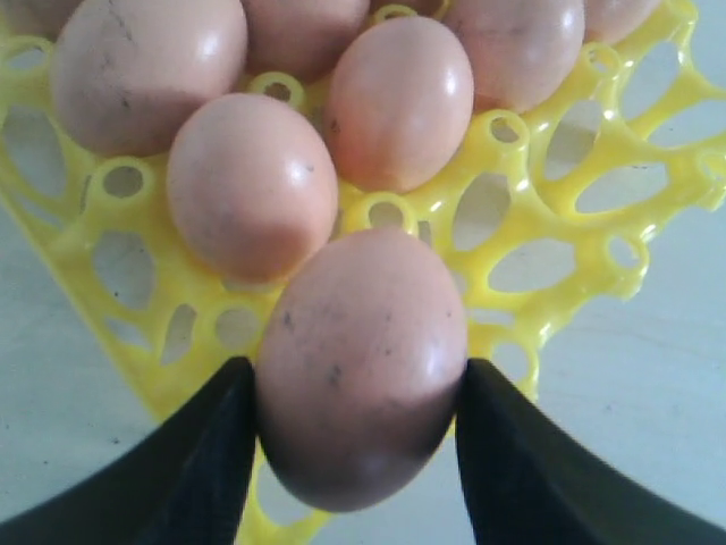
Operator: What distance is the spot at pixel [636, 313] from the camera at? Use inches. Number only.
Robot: 8.5
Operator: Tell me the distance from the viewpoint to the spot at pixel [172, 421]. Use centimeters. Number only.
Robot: 8.9
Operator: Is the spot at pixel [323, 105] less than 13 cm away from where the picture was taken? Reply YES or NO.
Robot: NO
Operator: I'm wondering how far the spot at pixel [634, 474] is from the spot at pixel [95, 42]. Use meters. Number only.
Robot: 0.212
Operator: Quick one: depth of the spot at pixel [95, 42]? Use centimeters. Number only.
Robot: 14.2
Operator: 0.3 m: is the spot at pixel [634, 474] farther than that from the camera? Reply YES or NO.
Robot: NO
